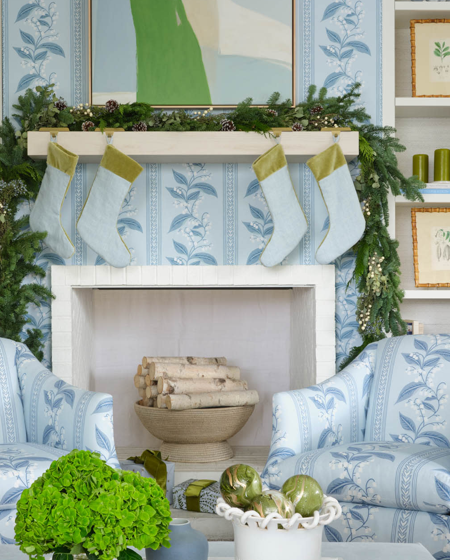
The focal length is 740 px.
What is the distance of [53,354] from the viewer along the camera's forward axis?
9.87 feet

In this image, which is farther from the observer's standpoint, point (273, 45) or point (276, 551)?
point (273, 45)

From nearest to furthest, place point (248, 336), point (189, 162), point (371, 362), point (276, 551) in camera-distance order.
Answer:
1. point (276, 551)
2. point (371, 362)
3. point (189, 162)
4. point (248, 336)

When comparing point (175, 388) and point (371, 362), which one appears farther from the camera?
point (175, 388)

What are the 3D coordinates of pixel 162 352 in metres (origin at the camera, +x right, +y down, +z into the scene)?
(-0.31, 0.36, 3.69)

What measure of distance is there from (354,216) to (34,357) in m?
1.32

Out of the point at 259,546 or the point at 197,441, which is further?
the point at 197,441

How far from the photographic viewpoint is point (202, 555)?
1.22 metres

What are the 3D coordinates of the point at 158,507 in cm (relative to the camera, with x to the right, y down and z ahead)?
(-10, 35, 114)

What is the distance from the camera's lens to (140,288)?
10.4 ft

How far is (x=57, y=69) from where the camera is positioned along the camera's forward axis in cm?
302

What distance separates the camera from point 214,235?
3068mm

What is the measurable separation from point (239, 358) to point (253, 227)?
859 mm

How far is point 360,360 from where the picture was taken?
2.59 m

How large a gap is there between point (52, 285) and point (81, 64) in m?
0.93

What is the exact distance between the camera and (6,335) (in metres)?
2.92

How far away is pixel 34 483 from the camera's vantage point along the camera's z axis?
109 cm

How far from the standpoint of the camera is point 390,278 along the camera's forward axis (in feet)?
9.84

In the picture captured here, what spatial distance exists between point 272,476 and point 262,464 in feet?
3.49

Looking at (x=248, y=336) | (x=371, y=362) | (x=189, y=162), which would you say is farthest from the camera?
(x=248, y=336)

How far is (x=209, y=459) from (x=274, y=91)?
1.60 meters

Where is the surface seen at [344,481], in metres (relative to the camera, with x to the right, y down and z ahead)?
(0.32, 0.55, 2.06)

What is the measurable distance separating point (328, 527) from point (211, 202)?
57.0 inches
